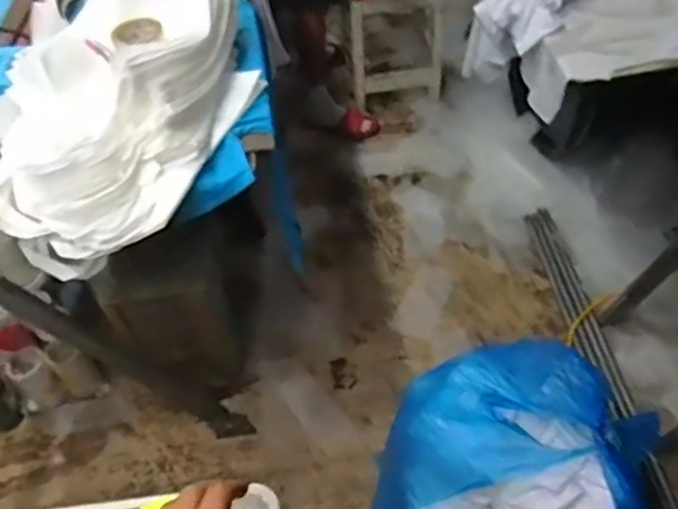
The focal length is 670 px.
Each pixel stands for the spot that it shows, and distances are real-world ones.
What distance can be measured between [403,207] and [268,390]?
0.793 metres

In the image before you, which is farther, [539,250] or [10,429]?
[539,250]

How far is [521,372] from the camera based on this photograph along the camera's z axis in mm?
1330

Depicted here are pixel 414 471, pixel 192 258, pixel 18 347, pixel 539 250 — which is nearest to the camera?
pixel 414 471

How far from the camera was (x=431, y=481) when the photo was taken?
1.358 metres

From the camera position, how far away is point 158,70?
3.425ft

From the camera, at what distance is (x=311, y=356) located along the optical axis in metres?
1.852

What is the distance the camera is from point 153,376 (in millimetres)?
1604

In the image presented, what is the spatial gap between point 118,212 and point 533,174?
1.563 m

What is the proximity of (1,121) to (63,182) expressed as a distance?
0.194m

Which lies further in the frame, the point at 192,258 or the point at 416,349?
the point at 416,349

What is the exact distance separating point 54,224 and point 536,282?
1.385m

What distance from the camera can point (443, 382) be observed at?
4.357ft

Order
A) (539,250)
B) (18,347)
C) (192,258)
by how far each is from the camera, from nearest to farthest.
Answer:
1. (192,258)
2. (18,347)
3. (539,250)

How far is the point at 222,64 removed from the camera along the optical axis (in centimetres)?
121.7

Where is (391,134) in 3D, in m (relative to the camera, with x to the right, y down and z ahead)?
(0.191, -0.447, 2.491)

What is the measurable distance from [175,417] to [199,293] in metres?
0.375

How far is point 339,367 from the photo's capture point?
182.1cm

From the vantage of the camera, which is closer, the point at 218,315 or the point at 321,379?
the point at 218,315

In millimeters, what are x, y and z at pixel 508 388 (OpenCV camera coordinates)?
(326, 259, 1292)

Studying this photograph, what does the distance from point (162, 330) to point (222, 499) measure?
3.605 ft

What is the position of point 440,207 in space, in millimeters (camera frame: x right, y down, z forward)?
(326, -151, 2170)

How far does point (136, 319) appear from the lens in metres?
1.541
